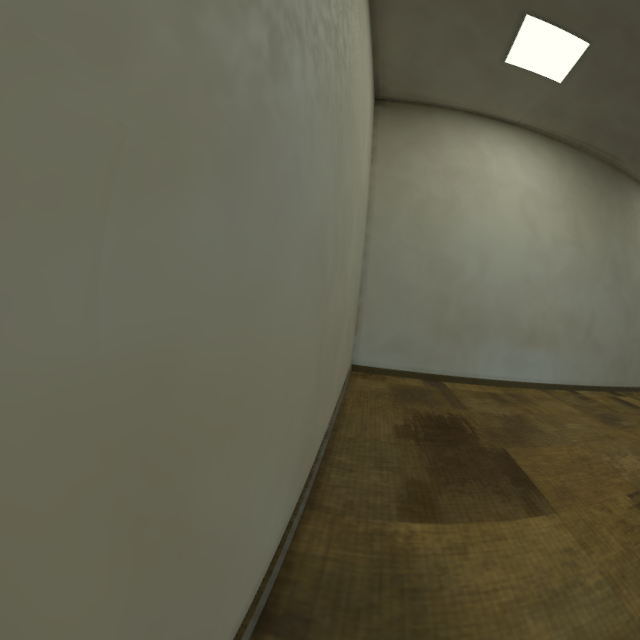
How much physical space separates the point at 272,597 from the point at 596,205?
12.618 feet

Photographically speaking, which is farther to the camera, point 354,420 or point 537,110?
point 537,110

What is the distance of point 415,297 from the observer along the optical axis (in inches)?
88.79

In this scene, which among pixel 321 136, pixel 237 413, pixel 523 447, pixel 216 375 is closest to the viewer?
pixel 216 375

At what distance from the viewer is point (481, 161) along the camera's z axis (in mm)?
2065

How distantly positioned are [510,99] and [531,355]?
244.2 cm

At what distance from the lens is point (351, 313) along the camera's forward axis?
163.8 centimetres

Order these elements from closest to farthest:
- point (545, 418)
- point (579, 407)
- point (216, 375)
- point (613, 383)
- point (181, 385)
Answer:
point (181, 385)
point (216, 375)
point (545, 418)
point (579, 407)
point (613, 383)

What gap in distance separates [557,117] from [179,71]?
339.0cm

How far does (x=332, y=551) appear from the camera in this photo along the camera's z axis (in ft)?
1.620

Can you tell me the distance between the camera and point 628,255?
5.719 feet

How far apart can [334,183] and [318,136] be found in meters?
0.198

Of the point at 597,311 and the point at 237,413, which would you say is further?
the point at 597,311

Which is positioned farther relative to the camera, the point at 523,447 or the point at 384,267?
the point at 384,267

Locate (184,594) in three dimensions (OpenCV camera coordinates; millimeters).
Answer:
(-111, 226, 133)

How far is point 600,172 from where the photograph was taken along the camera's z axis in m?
1.749

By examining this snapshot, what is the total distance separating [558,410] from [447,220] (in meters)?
1.790

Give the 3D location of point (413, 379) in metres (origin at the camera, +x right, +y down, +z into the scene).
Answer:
(0.786, 0.500, 2.249)

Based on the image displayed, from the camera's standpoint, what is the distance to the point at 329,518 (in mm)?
615

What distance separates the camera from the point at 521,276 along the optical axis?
2.064m

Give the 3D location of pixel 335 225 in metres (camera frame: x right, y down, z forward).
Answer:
(0.038, -0.233, 0.670)

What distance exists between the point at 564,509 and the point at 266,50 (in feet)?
4.095

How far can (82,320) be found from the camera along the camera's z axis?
8.3 cm
